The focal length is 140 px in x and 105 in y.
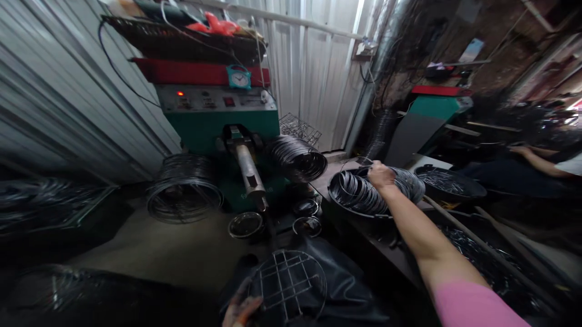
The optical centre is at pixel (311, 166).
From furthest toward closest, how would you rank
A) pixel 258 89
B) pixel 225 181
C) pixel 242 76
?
1. pixel 225 181
2. pixel 258 89
3. pixel 242 76

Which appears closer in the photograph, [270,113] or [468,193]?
[270,113]

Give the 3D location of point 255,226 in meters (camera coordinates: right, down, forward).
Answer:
(-0.349, 0.495, 0.899)

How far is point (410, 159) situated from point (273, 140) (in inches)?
60.16

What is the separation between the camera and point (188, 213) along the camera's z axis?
0.471 m

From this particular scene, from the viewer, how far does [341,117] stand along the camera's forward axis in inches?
59.01

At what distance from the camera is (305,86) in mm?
1078

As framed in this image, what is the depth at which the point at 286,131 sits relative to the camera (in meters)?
0.746

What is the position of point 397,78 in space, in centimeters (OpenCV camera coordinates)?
(100.2, -134.9, 166.7)

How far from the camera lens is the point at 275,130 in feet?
2.016

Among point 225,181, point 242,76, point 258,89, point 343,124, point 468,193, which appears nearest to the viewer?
point 242,76

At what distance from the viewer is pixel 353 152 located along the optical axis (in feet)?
6.539

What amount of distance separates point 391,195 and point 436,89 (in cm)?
143.4

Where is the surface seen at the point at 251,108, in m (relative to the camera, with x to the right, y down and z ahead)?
(-0.220, -0.283, 0.528)

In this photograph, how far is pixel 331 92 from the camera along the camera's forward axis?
123.1cm

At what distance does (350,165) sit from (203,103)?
3.057 ft

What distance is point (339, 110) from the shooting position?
4.608 feet

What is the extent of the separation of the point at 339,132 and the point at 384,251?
4.653 feet

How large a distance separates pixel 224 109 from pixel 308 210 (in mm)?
975

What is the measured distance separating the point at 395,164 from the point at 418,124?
1.892 ft

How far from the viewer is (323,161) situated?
55.9cm

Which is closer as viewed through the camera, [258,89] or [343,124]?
[258,89]

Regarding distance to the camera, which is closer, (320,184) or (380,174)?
(380,174)
